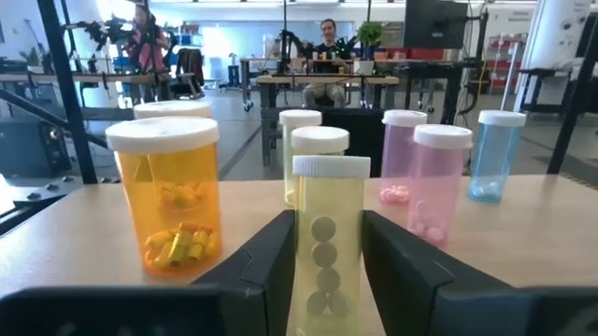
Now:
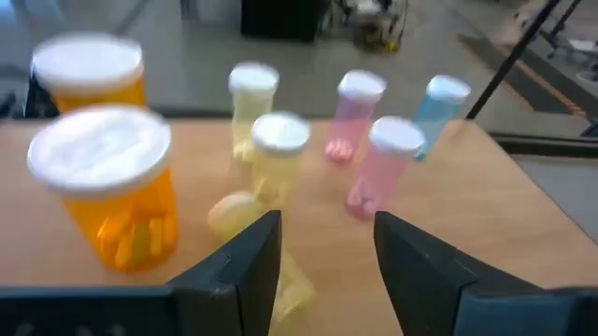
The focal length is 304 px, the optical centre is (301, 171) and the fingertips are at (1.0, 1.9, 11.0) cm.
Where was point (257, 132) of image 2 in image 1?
[294, 134]
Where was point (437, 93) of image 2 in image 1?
[491, 119]
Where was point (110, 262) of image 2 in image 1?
[151, 264]
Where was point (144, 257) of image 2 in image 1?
[182, 260]
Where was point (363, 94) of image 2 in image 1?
[405, 117]
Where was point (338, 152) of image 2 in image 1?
[394, 193]
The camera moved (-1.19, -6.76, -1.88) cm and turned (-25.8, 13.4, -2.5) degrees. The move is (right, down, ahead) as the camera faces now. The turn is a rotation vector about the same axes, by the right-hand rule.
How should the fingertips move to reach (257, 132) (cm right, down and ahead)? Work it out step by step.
In image 1: (294, 134)
Lens distortion: small
With the camera's turn undone = (294, 134) rotated by (25.8, -13.4, 2.5) degrees = (217, -32)
Parallax in y = -32 - 132 = -164 px
Pixels from centre = -32 - 171 = -203 px
Depth = (focal length · move down - pixels from centre · move ahead) / parallax = (304 · (-6.76) - (-203) · (-1.88)) / (-164) = (-2055.04 - 381.64) / (-164) = -2436.68 / (-164) = 14.9 cm
Right of the camera = (x - centre x) · depth / focal length = (257 - 301) · 14.9 / 304 = -2.2 cm
Down from the camera = (y - centre y) · depth / focal length = (132 - 171) · 14.9 / 304 = -1.9 cm
From the fingertips = (right, down, depth) - fingertips = (-2.2, -1.9, 14.9) - (1.0, 1.9, 11.0) = (-3.2, -3.8, 3.9) cm
Between the fingers? no
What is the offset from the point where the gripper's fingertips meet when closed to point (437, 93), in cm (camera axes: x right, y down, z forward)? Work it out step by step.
In image 1: (491, 119)
Lens distortion: small
With the camera's turn undone = (491, 119) rotated by (25.8, -13.4, 2.5) degrees = (432, -20)
Parallax in y = -20 - 93 = -113 px
Pixels from centre = -20 - 171 = -191 px
Depth = (focal length · move down - pixels from centre · move ahead) / parallax = (304 · (-6.76) - (-191) · (-1.88)) / (-113) = (-2055.04 - 359.08) / (-113) = -2414.12 / (-113) = 21.4 cm
Right of the camera = (x - centre x) · depth / focal length = (437 - 301) · 21.4 / 304 = 9.6 cm
Down from the camera = (y - centre y) · depth / focal length = (93 - 171) · 21.4 / 304 = -5.5 cm
From the fingertips = (right, down, depth) - fingertips = (9.6, -5.5, 21.4) - (1.0, 1.9, 11.0) = (8.6, -7.4, 10.4) cm
Between the fingers? no
